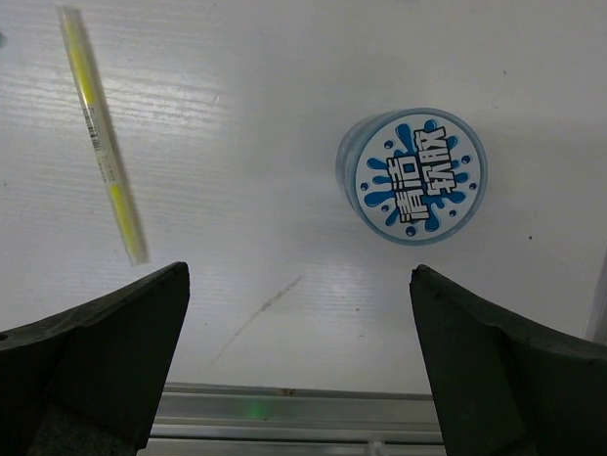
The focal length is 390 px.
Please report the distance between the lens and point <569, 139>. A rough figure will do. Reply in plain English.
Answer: Seen from the camera, point <569, 139> lies at a depth of 23 cm.
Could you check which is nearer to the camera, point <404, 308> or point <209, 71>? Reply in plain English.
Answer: Looking at point <404, 308> and point <209, 71>, the camera sits closer to point <209, 71>.
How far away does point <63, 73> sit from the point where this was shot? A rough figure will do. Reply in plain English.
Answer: As far as I can tell, point <63, 73> is 22 cm from the camera.
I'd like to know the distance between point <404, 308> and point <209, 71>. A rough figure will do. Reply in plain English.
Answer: The segment joining point <404, 308> and point <209, 71> has a length of 20 cm.
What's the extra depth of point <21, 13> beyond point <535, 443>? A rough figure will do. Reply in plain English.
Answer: The depth of point <21, 13> minus the depth of point <535, 443> comes out to 15 cm.
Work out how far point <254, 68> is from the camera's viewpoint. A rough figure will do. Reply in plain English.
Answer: The camera sees point <254, 68> at a depth of 22 cm.
